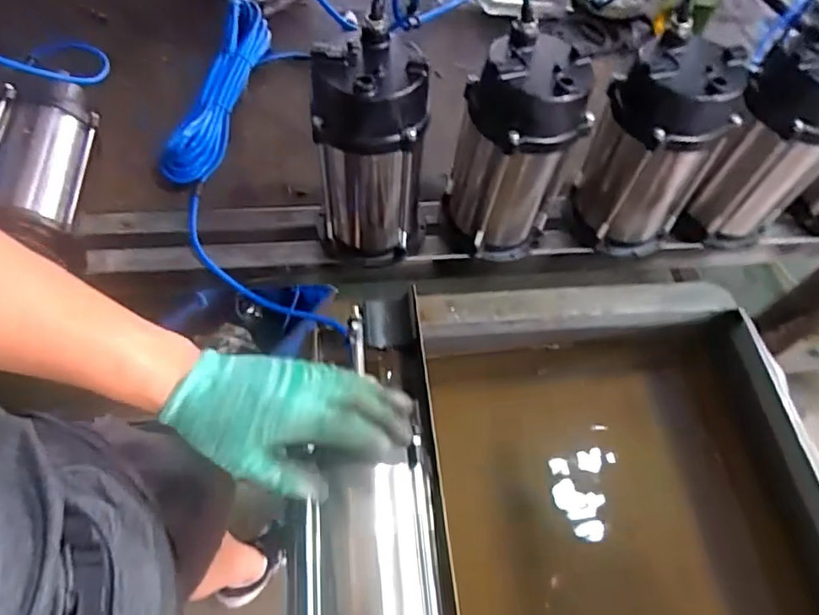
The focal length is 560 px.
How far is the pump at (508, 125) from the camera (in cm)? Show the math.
Opposite edges: (563, 39), (461, 250)
Actual size: about 27.5 cm
Apparent size = sqrt((563 - 461)^2 + (250 - 39)^2) = 234 px
Distance = focal length * actual size / apparent size = 560 * 27.5 / 234 = 65.8 cm
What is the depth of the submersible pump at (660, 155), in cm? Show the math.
Opposite edges: (715, 43), (585, 242)
Actual size: about 28.4 cm
Apparent size = sqrt((715 - 585)^2 + (242 - 43)^2) = 238 px
Distance = focal length * actual size / apparent size = 560 * 28.4 / 238 = 66.8 cm
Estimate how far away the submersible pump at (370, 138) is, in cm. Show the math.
Opposite edges: (370, 19), (370, 259)
Actual size: about 27.4 cm
Apparent size = 259 - 19 = 240 px
Distance = focal length * actual size / apparent size = 560 * 27.4 / 240 = 63.9 cm
